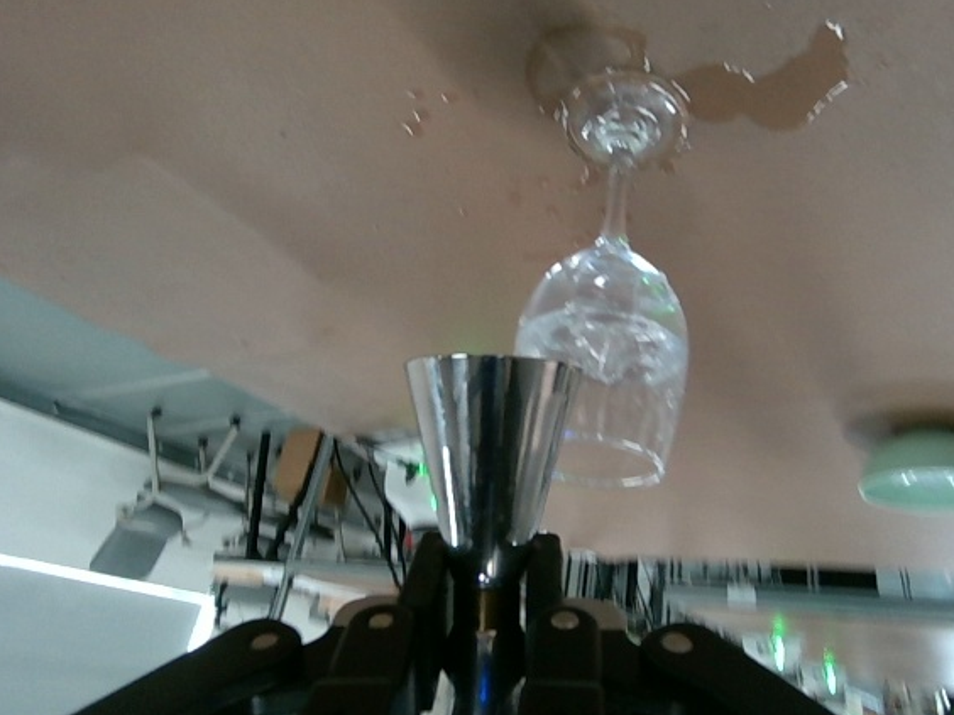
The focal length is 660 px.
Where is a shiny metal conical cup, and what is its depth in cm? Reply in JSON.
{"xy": [487, 409], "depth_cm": 13.7}
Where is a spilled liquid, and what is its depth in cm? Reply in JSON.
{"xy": [789, 95], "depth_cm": 32.7}
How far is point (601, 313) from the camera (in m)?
0.28
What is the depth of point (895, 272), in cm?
43.9
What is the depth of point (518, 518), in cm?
14.0
